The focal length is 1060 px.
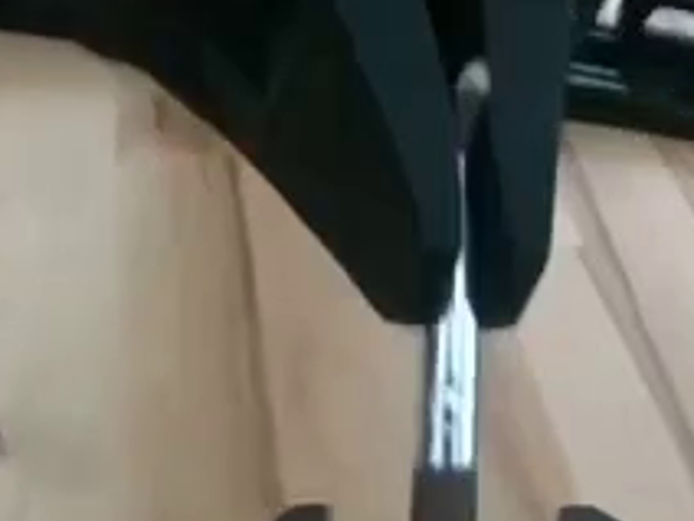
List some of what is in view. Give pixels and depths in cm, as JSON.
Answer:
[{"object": "thin dark brush", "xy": [437, 483], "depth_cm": 9.5}, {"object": "silver ferrule", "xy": [446, 404], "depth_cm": 9.7}]

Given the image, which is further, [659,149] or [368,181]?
[659,149]

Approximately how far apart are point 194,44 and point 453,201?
5.7cm

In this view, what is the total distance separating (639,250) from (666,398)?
0.088 metres

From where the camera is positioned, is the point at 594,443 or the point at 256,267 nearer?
the point at 594,443

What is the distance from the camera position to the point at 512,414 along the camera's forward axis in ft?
1.102

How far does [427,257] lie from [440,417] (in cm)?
1.5

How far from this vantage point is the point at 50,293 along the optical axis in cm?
32.5

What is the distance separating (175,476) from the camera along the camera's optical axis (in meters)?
0.280

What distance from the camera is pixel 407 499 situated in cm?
29.5

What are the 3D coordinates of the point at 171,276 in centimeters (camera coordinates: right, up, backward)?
(-5.6, -0.6, -34.5)

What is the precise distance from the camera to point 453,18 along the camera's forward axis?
119 mm

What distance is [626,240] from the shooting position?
1.438 feet

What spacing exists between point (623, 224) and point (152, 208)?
0.650 feet

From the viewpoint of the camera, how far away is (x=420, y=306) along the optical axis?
0.336 ft

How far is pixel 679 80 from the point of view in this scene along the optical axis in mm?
194

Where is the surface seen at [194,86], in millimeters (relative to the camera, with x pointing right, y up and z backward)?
(-20, 23, -144)

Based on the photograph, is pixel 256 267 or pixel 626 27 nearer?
pixel 626 27
